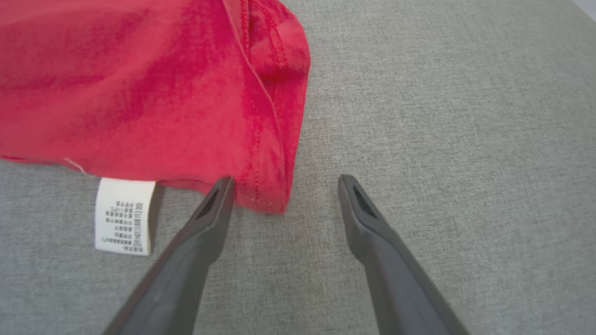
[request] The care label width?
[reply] 0.026 meters.
